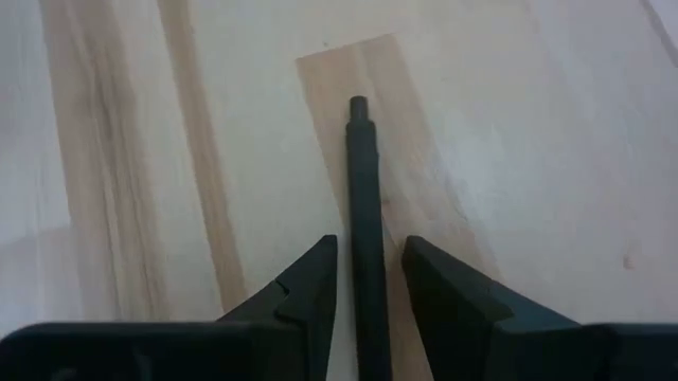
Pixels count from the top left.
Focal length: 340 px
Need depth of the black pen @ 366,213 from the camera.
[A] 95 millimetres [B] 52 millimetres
A
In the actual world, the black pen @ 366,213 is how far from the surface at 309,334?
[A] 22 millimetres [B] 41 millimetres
B
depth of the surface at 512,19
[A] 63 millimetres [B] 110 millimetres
B
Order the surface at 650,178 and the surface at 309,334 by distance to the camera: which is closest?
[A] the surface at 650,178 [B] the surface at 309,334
B
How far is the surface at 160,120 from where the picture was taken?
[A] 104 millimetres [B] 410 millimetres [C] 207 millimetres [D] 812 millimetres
A
